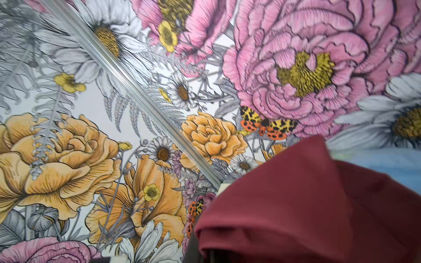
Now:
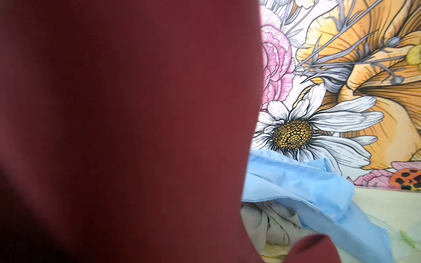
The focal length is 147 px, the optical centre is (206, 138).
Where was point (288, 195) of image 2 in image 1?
out of view
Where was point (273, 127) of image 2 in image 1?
[395, 113]
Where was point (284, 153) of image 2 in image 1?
[416, 144]
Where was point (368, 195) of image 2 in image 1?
out of view
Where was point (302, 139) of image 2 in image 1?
out of view
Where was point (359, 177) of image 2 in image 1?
out of view
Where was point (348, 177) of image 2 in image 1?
out of view
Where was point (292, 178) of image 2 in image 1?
out of view
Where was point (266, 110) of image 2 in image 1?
[381, 92]
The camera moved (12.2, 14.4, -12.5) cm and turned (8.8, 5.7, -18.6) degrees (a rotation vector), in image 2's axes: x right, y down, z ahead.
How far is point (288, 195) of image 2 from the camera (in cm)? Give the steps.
Same point in image 1: out of view, so can't triangulate
Depth by eye ~ 26.2 cm
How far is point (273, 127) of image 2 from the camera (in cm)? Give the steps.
Same point in image 1: (395, 113)
Lens distortion: small
Without the rotation = (395, 113) rotated by (-8.8, -5.7, 18.6) degrees = (358, 190)
Parallax in x = 358 - 273 = 85 px
Pixels from centre = 358 - 206 = 152 px
Depth = (focal length * move right - pixels from centre * move ahead) / parallax = (147 * 12.2 - 152 * (-12.5)) / 85 = (1793.4 - (-1900)) / 85 = 3693.4 / 85 = 43.5 cm
